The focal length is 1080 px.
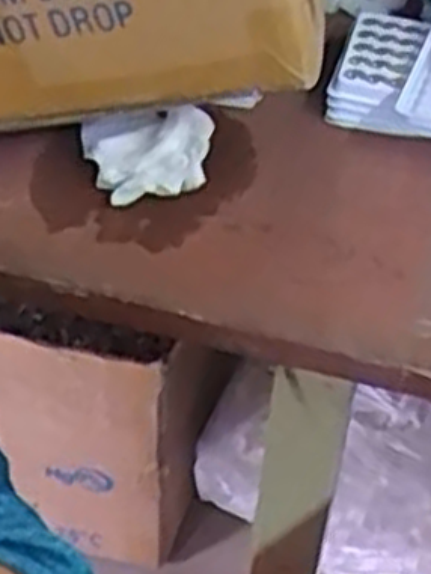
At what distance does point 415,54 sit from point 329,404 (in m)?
0.19

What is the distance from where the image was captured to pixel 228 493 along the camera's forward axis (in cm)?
107.0

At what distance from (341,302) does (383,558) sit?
702mm

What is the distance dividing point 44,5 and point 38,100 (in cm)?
4.6

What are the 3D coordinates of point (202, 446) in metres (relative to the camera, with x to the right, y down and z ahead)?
(-0.013, 0.166, 1.128)

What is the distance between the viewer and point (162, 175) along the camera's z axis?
1.610 ft

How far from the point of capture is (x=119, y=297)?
449 millimetres

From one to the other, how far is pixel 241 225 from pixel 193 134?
0.160 feet

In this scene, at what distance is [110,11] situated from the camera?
0.43 meters

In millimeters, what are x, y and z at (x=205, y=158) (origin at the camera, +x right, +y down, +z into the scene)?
(-4, -60, 508)

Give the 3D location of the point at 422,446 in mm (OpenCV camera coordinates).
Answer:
(209, 162, 1077)

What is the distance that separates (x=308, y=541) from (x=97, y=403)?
1.493 feet

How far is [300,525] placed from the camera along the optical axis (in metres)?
0.60

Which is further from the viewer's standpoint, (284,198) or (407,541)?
(407,541)

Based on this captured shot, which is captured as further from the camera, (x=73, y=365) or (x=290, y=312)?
(x=73, y=365)

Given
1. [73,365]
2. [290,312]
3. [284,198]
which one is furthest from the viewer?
[73,365]

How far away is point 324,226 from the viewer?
0.49 m

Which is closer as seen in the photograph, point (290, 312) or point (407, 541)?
point (290, 312)

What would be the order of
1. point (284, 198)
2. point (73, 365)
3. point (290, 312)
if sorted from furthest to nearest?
point (73, 365)
point (284, 198)
point (290, 312)

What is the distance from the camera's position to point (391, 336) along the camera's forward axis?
0.43 metres

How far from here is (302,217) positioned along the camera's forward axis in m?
0.50

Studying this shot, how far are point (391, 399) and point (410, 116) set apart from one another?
1.955ft

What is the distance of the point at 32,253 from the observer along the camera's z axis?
46.5 cm
